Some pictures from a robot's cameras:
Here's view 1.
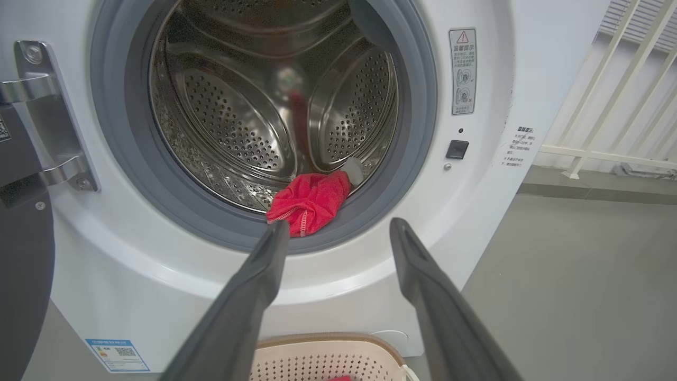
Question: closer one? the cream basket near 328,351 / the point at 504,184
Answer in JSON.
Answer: {"estimate": "point at 504,184"}

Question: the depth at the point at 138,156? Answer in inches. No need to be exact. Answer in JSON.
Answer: {"estimate_in": 10}

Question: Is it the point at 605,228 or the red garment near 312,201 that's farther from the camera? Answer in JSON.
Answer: {"estimate": "point at 605,228"}

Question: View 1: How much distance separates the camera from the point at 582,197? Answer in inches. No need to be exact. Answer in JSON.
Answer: {"estimate_in": 55}

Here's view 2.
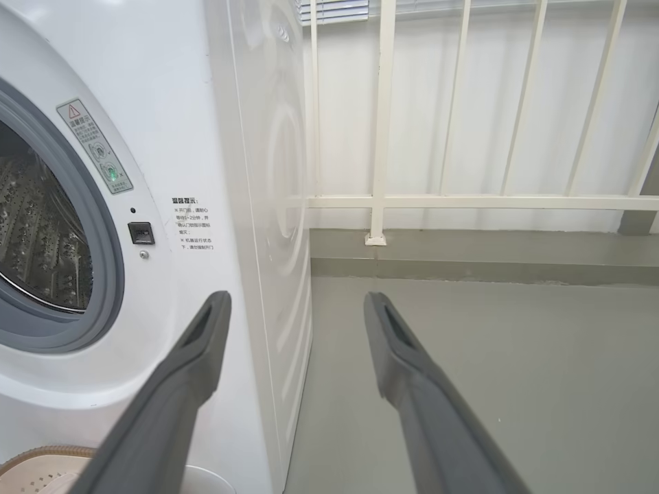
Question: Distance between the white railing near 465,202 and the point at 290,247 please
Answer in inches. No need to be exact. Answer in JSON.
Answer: {"estimate_in": 35}

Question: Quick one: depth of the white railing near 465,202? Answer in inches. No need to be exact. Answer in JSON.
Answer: {"estimate_in": 48}

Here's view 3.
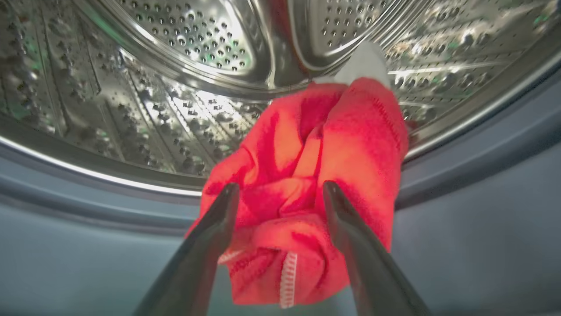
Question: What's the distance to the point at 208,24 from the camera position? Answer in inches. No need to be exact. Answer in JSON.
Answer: {"estimate_in": 12}

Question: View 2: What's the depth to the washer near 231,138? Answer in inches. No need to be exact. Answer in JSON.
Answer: {"estimate_in": 11}

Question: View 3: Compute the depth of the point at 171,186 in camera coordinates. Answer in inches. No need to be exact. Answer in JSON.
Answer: {"estimate_in": 6}

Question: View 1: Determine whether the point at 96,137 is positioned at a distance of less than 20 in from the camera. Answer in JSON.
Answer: {"estimate": true}

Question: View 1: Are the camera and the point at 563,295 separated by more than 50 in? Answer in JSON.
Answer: {"estimate": false}

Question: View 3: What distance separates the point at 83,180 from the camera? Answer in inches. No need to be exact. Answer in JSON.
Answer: {"estimate_in": 6}

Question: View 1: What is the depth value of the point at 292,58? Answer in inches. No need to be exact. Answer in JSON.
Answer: {"estimate_in": 20}

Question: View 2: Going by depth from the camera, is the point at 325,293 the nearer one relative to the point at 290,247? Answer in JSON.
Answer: {"estimate": false}

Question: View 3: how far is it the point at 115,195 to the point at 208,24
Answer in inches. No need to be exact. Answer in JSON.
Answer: {"estimate_in": 12}

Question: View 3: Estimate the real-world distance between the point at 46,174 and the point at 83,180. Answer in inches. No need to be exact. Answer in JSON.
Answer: {"estimate_in": 1}

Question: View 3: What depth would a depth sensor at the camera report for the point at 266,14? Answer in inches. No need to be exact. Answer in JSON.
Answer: {"estimate_in": 12}

